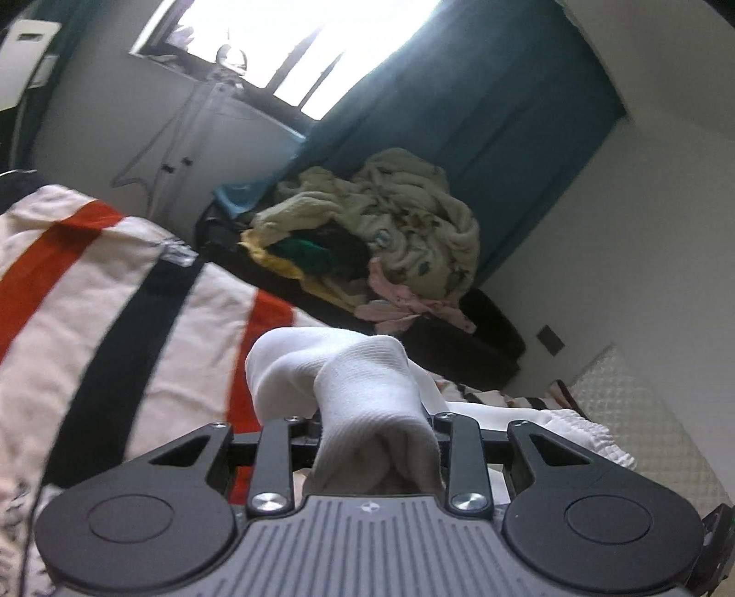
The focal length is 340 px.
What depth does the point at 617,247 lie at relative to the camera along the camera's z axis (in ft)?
4.850

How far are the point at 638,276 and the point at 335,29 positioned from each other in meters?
2.002

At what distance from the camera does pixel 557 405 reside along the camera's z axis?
1.182 meters

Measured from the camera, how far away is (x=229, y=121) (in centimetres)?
133.0

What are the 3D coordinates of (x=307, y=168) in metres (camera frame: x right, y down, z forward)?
(-0.309, -0.701, 1.480)

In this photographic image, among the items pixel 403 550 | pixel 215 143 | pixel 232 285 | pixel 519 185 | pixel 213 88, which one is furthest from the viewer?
pixel 519 185

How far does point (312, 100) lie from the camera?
150.1 centimetres

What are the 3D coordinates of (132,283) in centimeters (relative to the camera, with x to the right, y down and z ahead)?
(-40.2, -5.6, 46.3)

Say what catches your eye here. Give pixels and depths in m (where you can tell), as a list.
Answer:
- white sock (349, 368)
- striped blanket (115, 294): 0.421 m
- teal curtain (483, 115): 1.556 m

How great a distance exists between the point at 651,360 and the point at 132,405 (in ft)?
5.696

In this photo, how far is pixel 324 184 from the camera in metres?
1.453

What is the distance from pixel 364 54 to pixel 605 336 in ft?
6.176

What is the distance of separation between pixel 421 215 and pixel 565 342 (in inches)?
38.93

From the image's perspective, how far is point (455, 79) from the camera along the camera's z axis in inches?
55.17

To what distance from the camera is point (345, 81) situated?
1.465 meters

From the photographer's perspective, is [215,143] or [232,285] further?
[215,143]

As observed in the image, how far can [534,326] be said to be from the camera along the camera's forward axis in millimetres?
1787

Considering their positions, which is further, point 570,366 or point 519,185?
point 519,185
